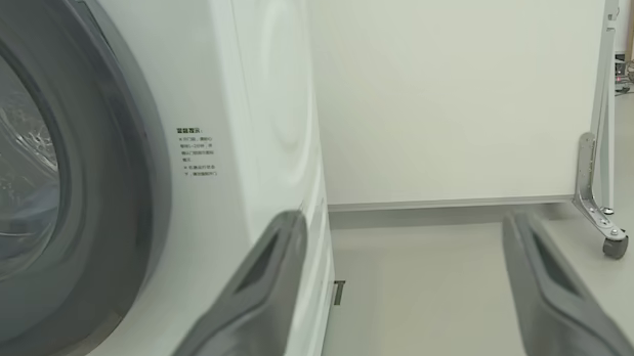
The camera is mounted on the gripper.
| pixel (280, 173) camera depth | 55.8 centimeters. |
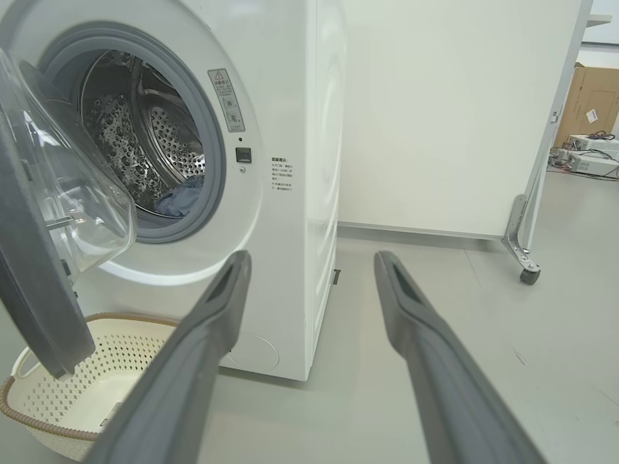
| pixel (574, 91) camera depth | 230.3 centimeters. |
